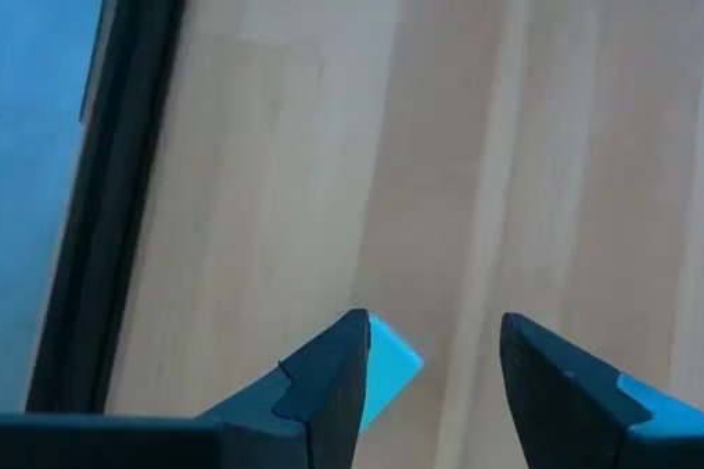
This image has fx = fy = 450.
<question>How far laterally do the gripper fingers have to travel to be aligned with the loose mint-teal block near (391, 364)? No need to be exact. Say it as you would aloud.</question>
<answer>Left by twelve millimetres</answer>
<question>how far do the fingers have to go forward to get to the loose mint-teal block near (391, 364)
No need to be exact. Say it as you would aloud.</question>
<answer>Sixty-seven millimetres</answer>
